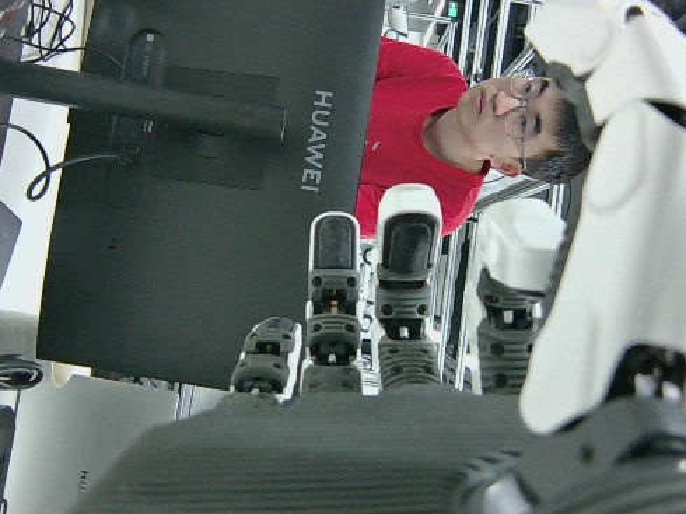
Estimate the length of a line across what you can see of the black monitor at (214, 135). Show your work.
Actual size ≈ 32.1 cm
Edge pixels: (70, 114), (360, 158)
Size in the image = √((360 - 70)² + (158 - 114)²) = 293 px
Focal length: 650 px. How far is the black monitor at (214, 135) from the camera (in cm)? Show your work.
Depth = focal length · actual size / size in the image = 650 · 32.1 / 293 = 71.2 cm
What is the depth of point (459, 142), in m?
1.152
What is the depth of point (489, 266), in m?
0.183
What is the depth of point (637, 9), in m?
0.113
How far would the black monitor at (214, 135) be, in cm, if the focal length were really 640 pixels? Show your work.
Depth = focal length · actual size / size in the image = 640 · 32.1 / 293 = 70.1 cm
